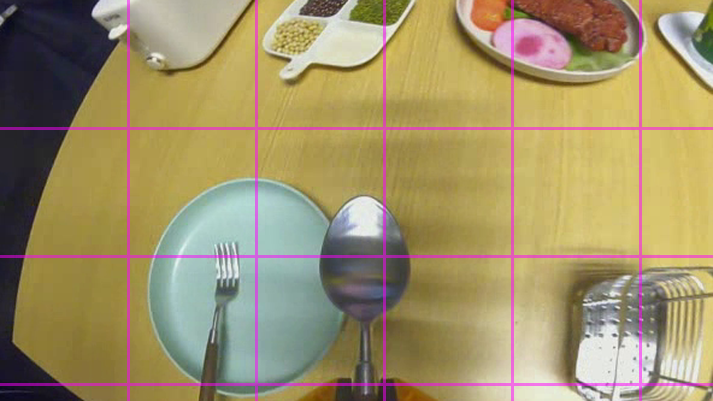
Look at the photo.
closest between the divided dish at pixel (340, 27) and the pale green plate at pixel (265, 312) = pale green plate
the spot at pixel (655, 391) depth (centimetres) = 20.2
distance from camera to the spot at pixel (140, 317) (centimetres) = 35.9
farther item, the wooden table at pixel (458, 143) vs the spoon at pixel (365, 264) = wooden table
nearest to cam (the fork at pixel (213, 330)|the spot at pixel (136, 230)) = fork at pixel (213, 330)
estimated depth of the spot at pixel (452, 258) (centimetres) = 29.9
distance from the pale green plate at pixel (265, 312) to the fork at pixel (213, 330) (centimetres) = 4.9
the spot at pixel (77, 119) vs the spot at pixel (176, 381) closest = spot at pixel (176, 381)
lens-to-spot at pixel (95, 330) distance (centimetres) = 37.0
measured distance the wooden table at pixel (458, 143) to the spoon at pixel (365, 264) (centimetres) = 22.5
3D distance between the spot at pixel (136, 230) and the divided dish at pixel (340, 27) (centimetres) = 35.4
